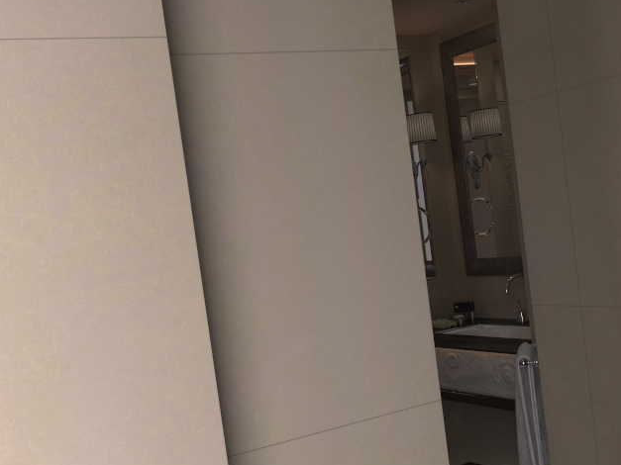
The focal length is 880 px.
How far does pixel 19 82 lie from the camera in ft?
3.74

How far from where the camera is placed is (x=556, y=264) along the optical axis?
105 inches

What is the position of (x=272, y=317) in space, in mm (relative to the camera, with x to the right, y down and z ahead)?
(-61, 138, 1426)

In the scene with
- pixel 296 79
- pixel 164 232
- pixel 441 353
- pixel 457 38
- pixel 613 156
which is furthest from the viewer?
pixel 457 38

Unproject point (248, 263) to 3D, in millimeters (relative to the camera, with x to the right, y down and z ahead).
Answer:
(-100, 50, 1410)

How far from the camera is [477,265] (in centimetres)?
492

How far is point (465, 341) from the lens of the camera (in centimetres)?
429

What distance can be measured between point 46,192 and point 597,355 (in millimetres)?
1900

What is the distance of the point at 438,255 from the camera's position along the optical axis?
5074 mm

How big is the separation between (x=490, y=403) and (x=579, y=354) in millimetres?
1614

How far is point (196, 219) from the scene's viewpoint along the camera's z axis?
1.37 meters

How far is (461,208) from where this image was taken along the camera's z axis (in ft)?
16.4

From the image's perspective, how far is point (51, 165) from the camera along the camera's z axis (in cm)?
115

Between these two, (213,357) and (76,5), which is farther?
(213,357)

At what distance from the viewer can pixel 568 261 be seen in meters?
2.63

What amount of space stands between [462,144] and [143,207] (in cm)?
391

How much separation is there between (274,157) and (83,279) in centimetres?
41

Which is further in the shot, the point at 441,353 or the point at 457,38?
the point at 457,38

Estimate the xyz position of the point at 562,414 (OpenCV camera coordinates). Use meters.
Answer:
(0.79, 0.57, 2.72)

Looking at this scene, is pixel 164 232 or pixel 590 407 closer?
pixel 164 232

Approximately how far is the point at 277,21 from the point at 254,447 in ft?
2.28

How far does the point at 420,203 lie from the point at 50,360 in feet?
13.2

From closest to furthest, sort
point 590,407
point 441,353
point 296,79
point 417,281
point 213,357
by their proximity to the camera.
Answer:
1. point 213,357
2. point 296,79
3. point 417,281
4. point 590,407
5. point 441,353
